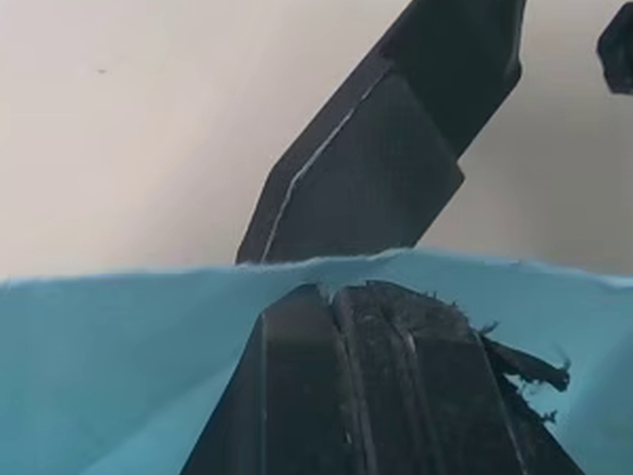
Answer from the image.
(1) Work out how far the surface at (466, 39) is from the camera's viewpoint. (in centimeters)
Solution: 13.7
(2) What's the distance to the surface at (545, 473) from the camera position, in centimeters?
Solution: 6.5
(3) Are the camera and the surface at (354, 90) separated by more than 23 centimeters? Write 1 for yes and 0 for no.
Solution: 0
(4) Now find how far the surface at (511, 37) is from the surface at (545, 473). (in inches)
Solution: 3.7
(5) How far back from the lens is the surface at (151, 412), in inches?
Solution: 3.8
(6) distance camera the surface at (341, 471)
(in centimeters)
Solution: 6.1
